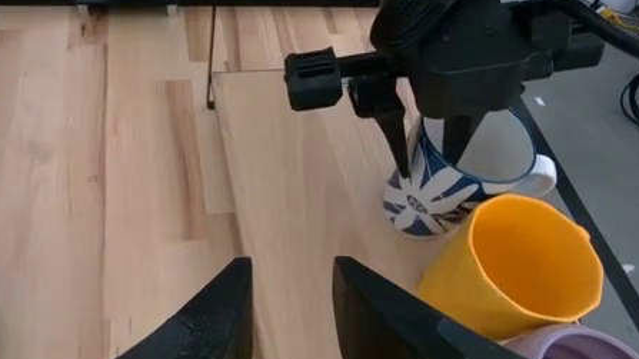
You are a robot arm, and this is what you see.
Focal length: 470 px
Moving the center of a region of interest from the handle at (538, 183) over to the white patterned mug at (431, 199), is the horizontal move to the right or left?
1) left
2) right
1)
Looking through the camera, which side of the handle at (538, 183) does the white patterned mug at (431, 199) not sit on, right or left?
1) left
2) right
2)
